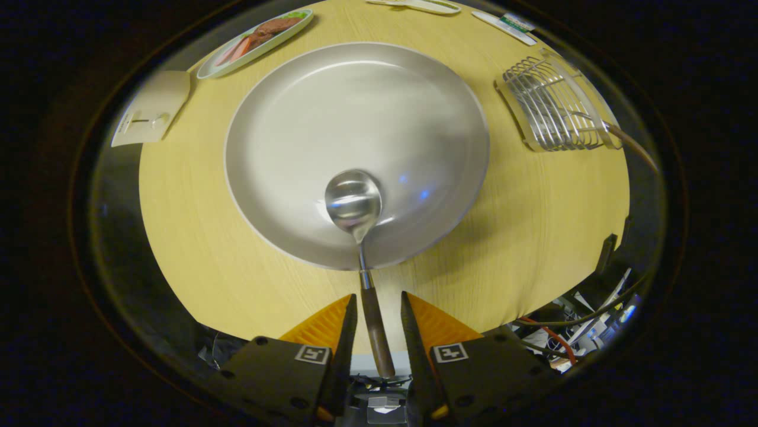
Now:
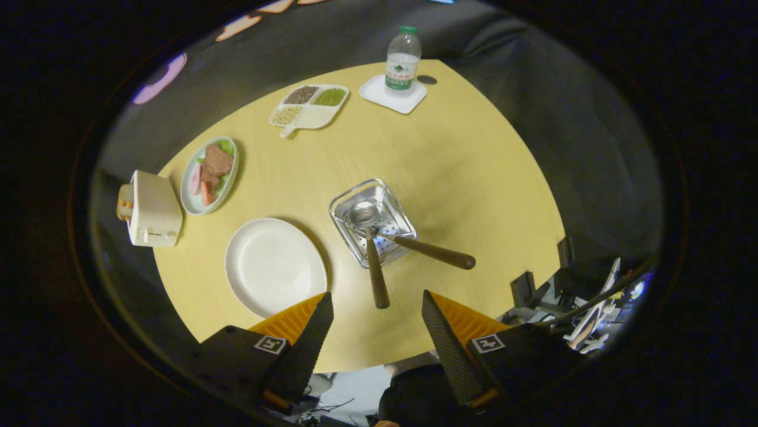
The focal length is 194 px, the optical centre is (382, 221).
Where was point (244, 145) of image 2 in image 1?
[322, 14]
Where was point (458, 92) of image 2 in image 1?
out of view
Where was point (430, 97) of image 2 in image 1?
out of view
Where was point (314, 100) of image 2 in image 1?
out of view
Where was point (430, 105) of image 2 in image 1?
out of view
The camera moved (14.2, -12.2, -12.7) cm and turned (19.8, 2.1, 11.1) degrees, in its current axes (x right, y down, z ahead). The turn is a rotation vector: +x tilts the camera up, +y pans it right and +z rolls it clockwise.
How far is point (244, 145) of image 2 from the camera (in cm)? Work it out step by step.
Match in image 1: (322, 14)
Lens distortion: too large to triangulate
Depth ≈ 32.6 cm
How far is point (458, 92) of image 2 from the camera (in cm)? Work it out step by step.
Match in image 1: out of view, so can't triangulate
Depth ≈ 36.1 cm
